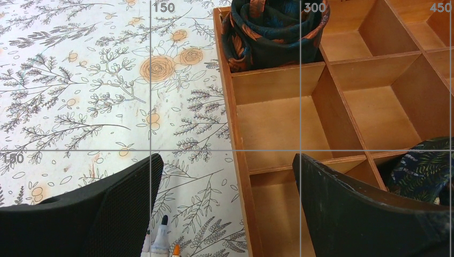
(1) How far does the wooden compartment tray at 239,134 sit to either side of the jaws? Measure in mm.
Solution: right by 8 mm
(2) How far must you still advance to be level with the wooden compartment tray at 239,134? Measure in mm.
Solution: 22 mm
